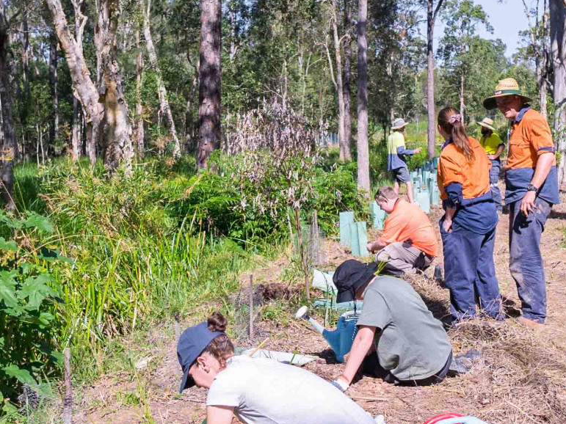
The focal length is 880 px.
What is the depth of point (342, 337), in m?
5.473
